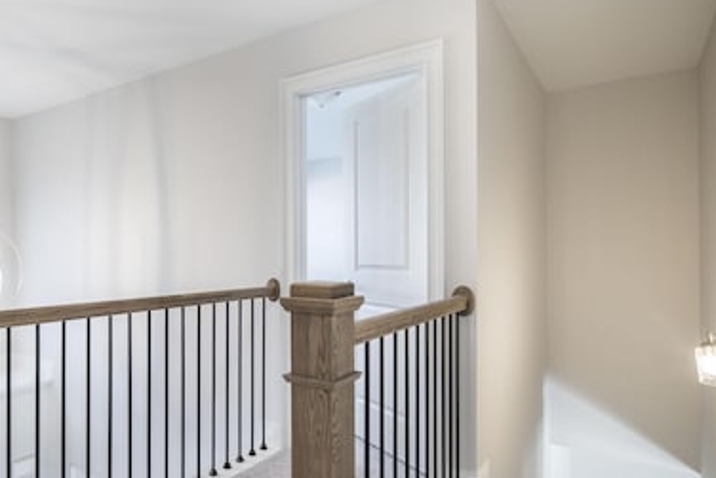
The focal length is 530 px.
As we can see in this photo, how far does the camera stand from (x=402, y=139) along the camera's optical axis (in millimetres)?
2944

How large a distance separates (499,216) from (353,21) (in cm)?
125

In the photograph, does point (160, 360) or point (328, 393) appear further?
point (160, 360)

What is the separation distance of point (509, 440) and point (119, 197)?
3031 mm

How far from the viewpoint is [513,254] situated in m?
3.10

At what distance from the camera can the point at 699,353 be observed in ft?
9.06

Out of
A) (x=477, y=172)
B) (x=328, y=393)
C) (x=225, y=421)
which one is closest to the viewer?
(x=328, y=393)

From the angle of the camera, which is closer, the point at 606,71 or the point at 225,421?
the point at 225,421

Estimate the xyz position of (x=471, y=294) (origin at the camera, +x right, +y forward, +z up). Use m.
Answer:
(0.48, 2.44, -0.24)

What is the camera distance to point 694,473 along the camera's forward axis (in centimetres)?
386

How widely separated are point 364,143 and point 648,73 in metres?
2.01

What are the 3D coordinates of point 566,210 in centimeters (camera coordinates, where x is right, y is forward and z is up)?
(146, 408, 20)

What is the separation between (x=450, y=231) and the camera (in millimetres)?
2512

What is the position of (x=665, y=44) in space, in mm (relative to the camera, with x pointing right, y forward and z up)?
(1735, 3364, 1120)

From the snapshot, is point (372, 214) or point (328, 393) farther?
point (372, 214)

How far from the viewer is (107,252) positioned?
3.81 metres

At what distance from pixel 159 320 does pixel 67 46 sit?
1.88 meters

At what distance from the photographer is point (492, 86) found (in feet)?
8.77

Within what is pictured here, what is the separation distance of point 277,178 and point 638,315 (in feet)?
8.67

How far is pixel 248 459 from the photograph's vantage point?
285cm

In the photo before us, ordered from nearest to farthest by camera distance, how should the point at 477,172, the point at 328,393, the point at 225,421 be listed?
the point at 328,393 < the point at 477,172 < the point at 225,421

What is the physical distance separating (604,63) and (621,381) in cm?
213

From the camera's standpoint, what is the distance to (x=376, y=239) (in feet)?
10.3
